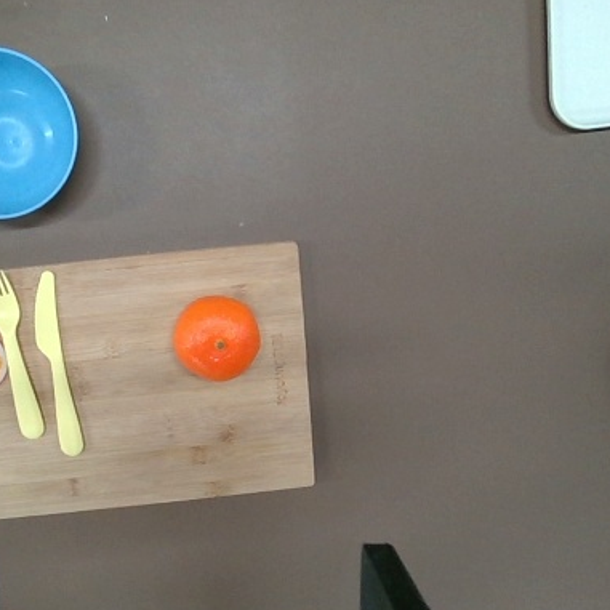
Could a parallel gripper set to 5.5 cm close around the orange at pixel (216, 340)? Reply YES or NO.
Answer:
NO
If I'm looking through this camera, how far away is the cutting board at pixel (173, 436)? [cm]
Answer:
59.1 cm
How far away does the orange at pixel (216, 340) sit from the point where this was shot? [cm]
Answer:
52.0 cm
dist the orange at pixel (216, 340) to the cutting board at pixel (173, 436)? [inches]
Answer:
4.9 in
